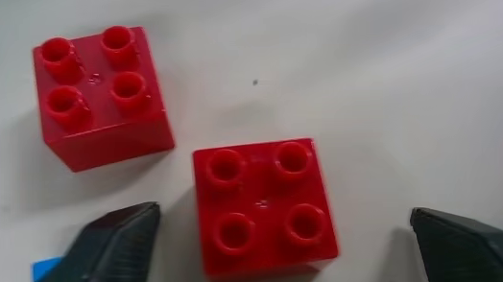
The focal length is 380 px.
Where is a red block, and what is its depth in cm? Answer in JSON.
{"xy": [103, 112], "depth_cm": 9.6}
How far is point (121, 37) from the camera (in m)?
0.10
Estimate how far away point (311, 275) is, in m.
0.10
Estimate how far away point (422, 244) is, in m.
0.09
